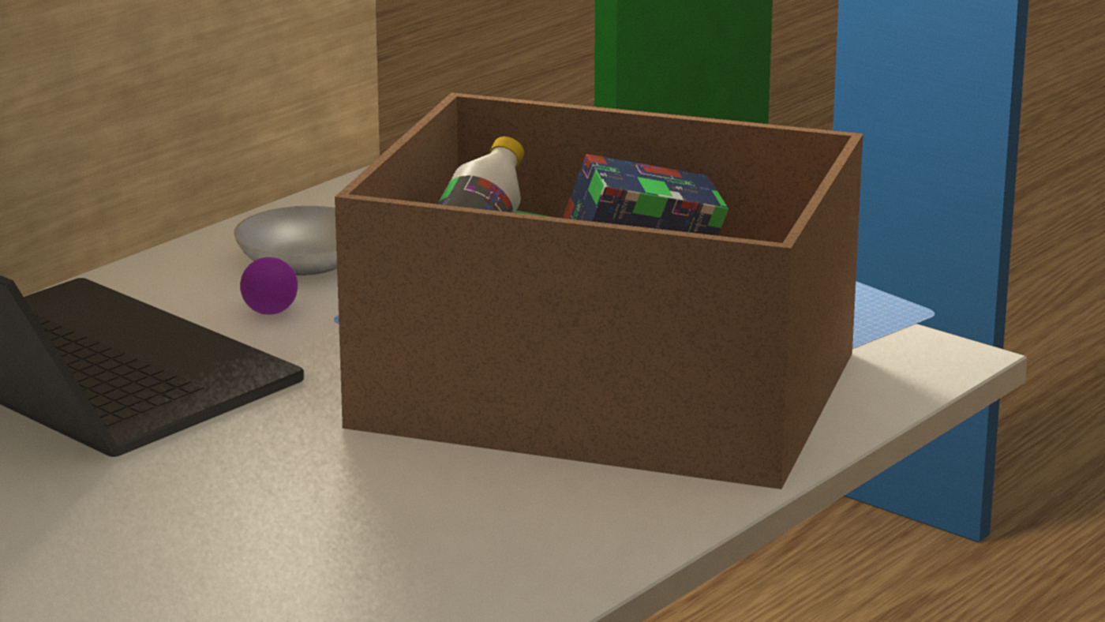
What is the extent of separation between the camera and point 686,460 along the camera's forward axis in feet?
7.40

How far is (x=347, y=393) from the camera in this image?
7.657 feet

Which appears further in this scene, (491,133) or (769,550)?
(769,550)

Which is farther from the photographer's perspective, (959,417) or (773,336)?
(959,417)

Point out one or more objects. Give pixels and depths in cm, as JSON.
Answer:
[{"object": "laptop", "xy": [121, 366], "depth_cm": 244.3}]

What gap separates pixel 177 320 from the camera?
2545 mm

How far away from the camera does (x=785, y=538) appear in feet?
13.33

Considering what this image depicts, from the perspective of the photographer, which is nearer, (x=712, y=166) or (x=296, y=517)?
(x=296, y=517)

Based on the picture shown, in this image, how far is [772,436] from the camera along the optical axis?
222.2 cm

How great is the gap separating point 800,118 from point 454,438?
12.131 ft

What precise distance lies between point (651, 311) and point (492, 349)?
151mm

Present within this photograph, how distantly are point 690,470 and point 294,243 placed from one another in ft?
2.16

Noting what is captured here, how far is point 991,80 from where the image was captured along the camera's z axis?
377.9 centimetres

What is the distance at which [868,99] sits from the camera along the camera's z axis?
392.7 centimetres

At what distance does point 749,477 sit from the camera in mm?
2244

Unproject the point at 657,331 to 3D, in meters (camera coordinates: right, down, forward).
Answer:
(0.089, 0.018, 2.218)

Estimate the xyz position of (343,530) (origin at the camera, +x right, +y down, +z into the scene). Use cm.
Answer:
(-17.2, 18.1, 217.0)

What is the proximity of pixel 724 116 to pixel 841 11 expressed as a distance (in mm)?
1364
